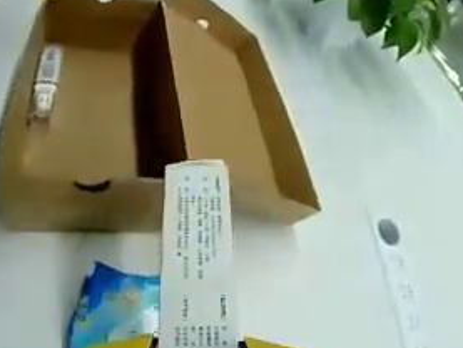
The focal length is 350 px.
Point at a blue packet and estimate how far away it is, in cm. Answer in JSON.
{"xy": [109, 305], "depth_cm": 25.2}
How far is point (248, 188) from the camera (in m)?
0.274
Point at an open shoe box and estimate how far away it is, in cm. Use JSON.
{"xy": [147, 104], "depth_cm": 42.1}
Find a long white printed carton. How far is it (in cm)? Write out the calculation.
Pixel: (196, 296)
Edge pixels: (159, 303), (236, 305)
Span in the image = sqrt((236 - 159)**2 + (305 - 303)**2) = 77 px
True span ~ 2.6 cm
Distance = focal length * true span / span in the image = 350 * 2.6 / 77 = 11.8 cm
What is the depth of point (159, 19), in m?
0.422
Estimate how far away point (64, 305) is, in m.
0.273
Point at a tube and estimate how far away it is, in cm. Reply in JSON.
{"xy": [45, 84], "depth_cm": 36.5}
